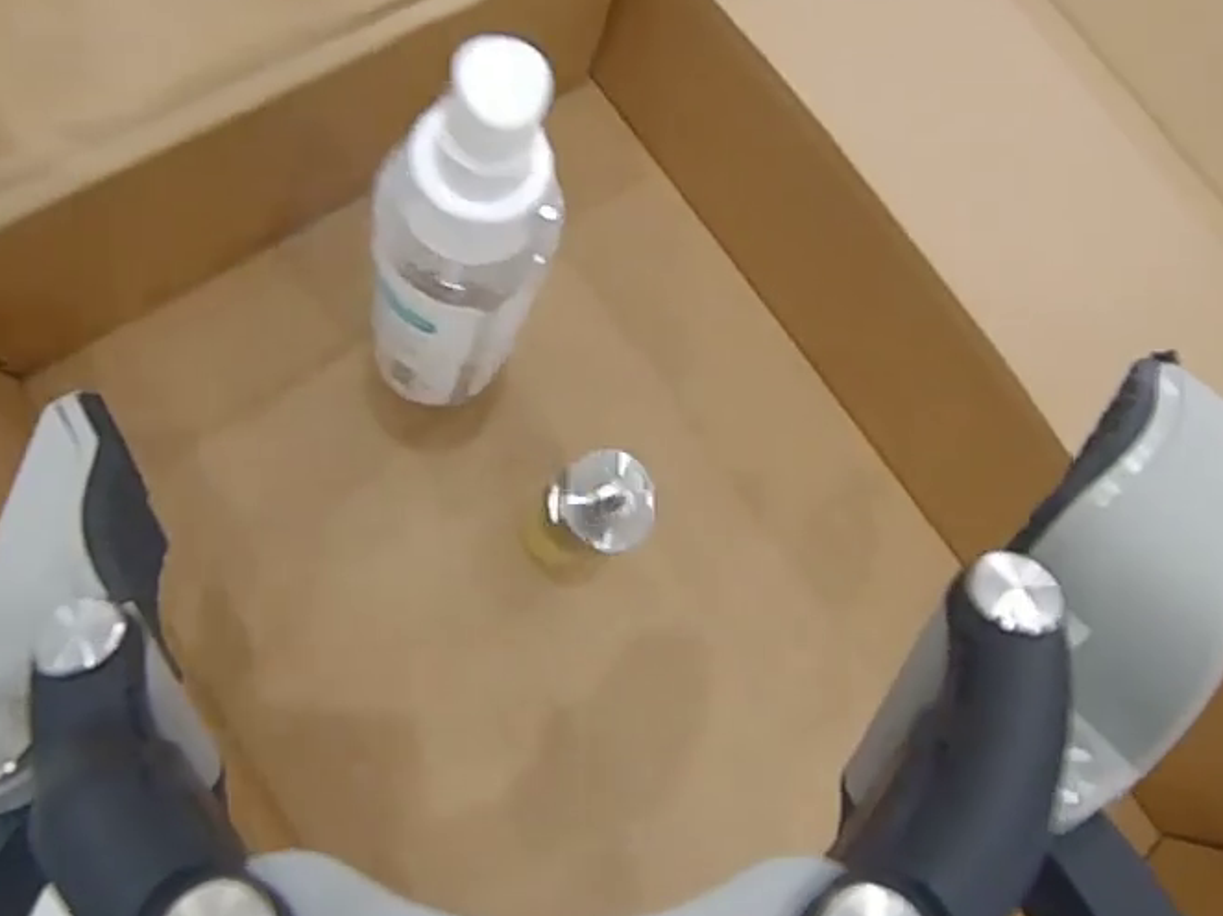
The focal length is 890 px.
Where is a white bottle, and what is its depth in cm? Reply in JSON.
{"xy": [472, 213], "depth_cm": 15.7}
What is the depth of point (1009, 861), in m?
0.066
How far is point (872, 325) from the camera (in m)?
0.257
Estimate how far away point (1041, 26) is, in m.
0.338
